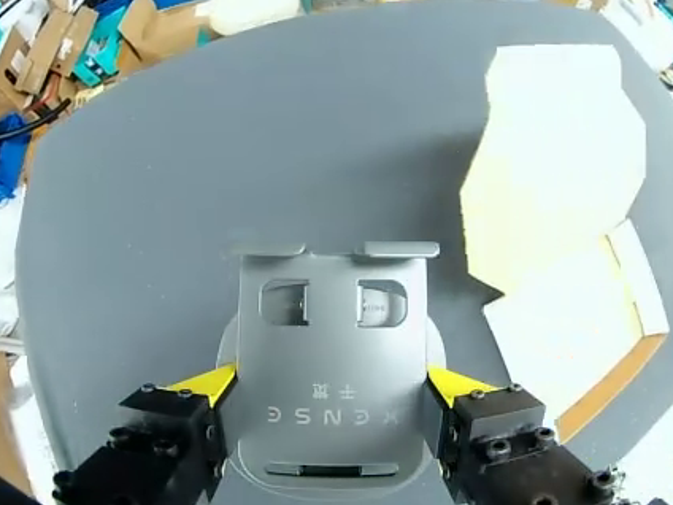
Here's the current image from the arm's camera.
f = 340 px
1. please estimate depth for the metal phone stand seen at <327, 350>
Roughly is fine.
approximately 10 cm
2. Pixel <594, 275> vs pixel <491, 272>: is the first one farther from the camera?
yes
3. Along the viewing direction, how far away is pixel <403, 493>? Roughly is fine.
approximately 22 cm
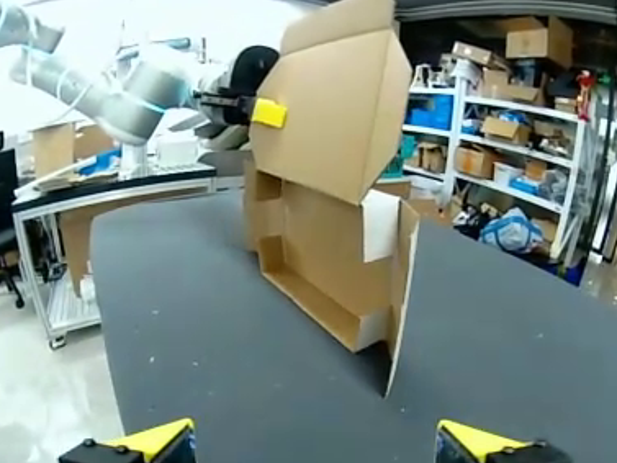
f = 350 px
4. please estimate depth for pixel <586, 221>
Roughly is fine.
approximately 211 cm
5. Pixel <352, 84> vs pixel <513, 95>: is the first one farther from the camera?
no
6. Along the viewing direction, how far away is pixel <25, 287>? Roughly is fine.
approximately 171 cm
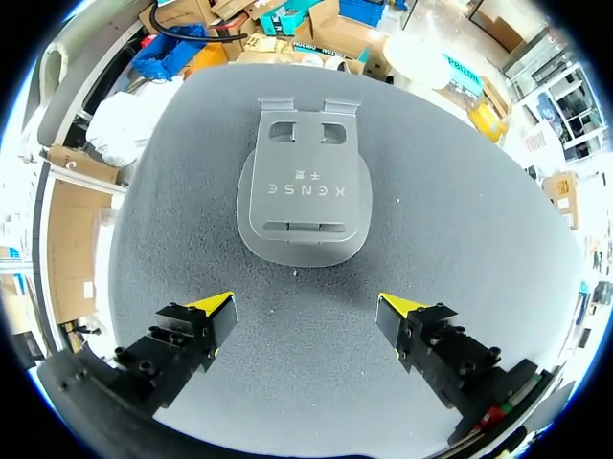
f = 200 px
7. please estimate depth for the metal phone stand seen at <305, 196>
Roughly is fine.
approximately 10 cm
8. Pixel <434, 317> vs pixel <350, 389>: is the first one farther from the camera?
no
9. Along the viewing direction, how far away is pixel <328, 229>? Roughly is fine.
approximately 10 cm
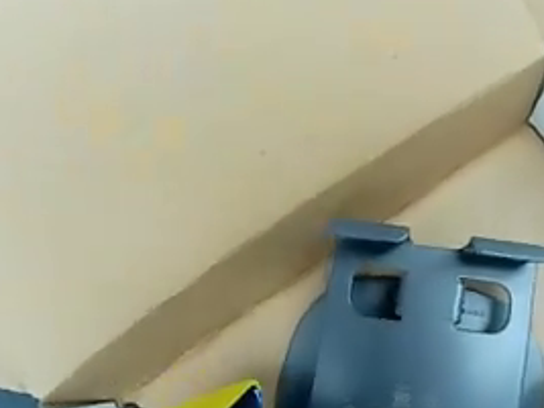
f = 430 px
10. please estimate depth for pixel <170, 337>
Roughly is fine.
approximately 13 cm
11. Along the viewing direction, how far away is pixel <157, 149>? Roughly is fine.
approximately 9 cm
